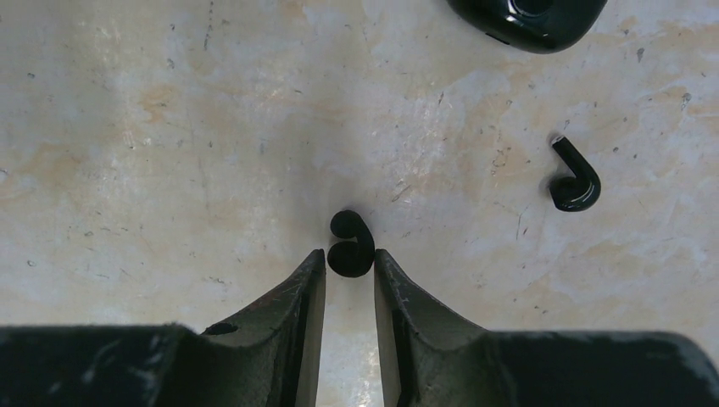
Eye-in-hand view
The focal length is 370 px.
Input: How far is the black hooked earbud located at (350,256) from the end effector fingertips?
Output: about 0.6 cm
